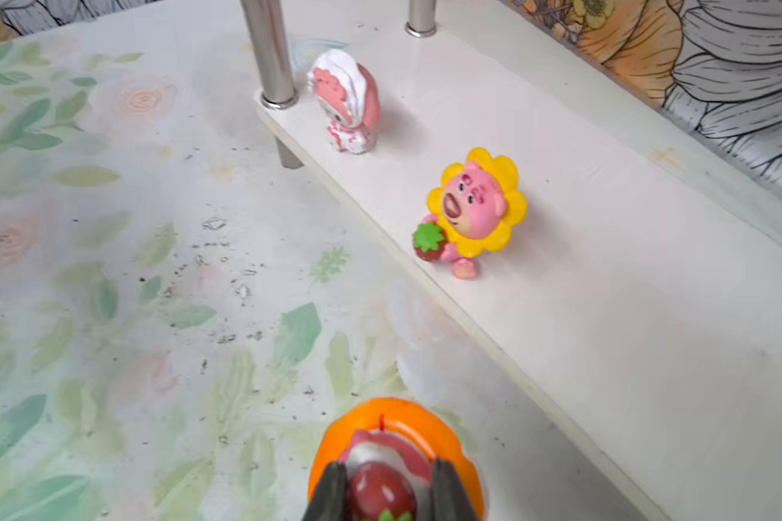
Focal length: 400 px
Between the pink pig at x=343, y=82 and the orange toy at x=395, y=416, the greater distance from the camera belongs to the pink pig.
